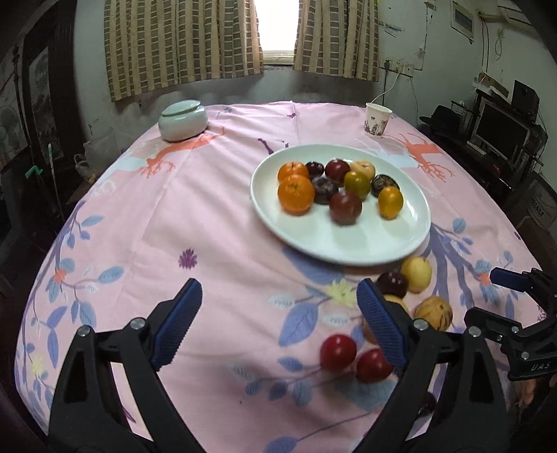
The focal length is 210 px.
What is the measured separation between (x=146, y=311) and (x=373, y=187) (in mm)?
337

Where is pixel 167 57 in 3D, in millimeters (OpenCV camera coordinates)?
(-606, -892, 789)

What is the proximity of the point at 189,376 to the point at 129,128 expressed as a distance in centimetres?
146.7

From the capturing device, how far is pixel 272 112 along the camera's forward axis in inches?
23.46

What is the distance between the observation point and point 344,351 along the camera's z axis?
0.14 metres

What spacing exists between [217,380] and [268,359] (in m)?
0.05

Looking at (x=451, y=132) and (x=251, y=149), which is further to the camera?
(x=451, y=132)

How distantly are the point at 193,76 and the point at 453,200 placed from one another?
1.16m

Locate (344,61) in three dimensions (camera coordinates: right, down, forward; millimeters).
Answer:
(314, -772, 785)

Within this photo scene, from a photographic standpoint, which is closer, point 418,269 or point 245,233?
point 418,269

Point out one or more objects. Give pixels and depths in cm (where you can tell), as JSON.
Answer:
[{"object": "paper cup", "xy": [378, 120], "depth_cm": 45.4}, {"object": "monitor", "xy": [501, 131]}, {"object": "pale lidded jar", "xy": [183, 120], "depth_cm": 44.8}, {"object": "white plate", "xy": [366, 240], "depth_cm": 24.4}]

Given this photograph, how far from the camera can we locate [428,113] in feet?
3.51

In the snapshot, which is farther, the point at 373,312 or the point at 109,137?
the point at 109,137

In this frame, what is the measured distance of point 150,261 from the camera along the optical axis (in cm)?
22.3

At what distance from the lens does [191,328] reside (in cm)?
17.0

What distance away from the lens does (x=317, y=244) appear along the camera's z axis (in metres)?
0.24

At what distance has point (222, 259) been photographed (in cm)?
22.8

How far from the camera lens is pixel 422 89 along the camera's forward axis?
3.176 feet
